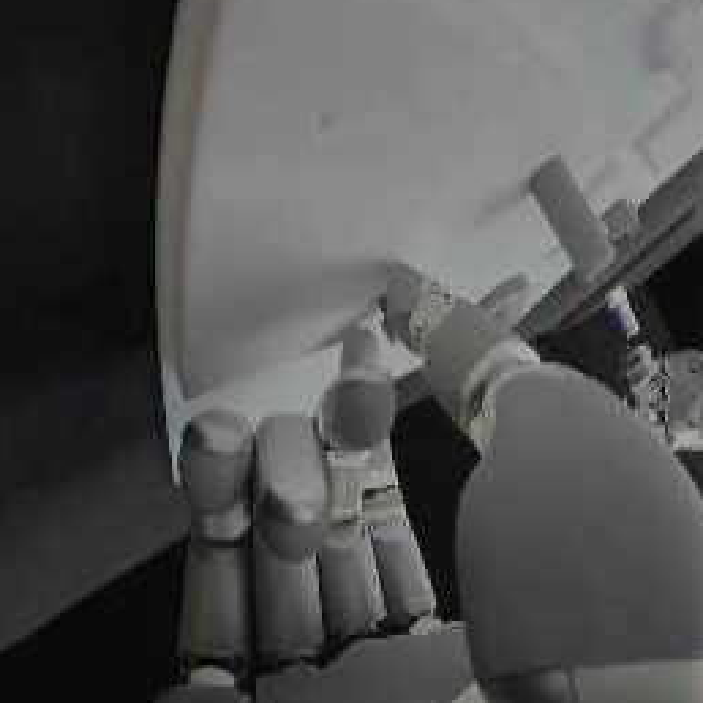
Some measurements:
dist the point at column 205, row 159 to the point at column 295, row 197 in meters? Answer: 0.025
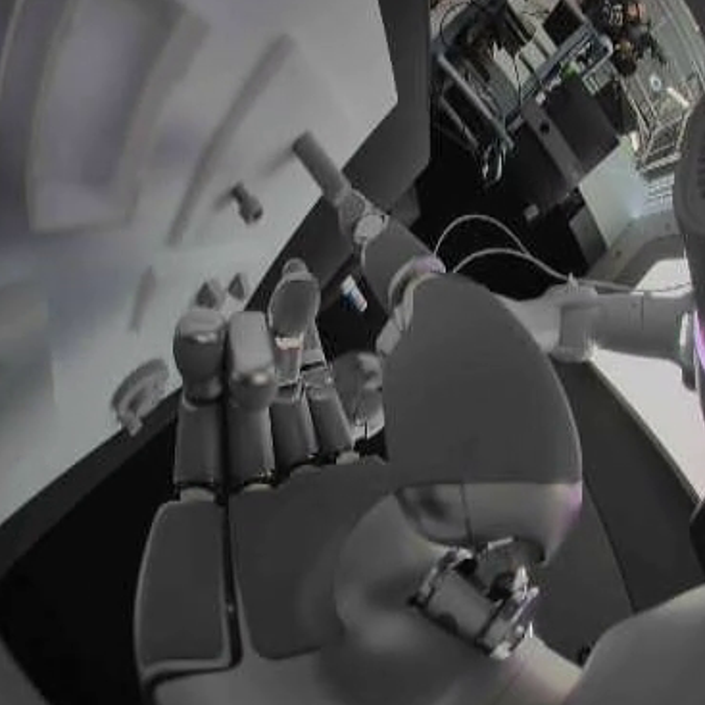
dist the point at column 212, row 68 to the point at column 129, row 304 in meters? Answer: 0.123
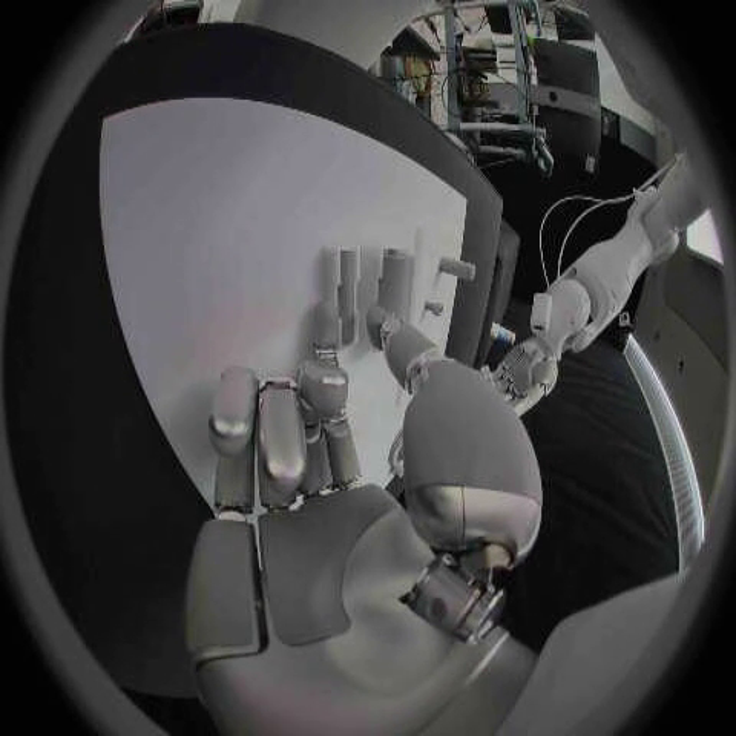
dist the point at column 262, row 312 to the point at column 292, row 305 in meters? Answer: 0.019
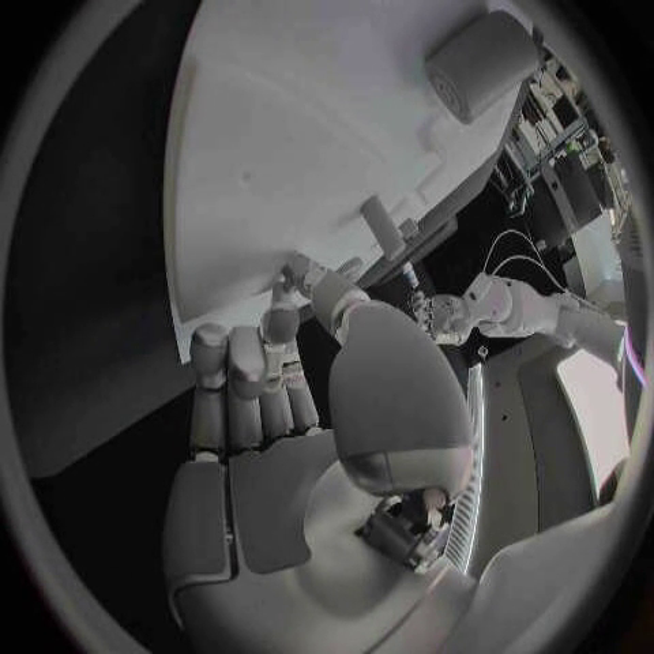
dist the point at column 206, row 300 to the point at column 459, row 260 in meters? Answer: 3.077
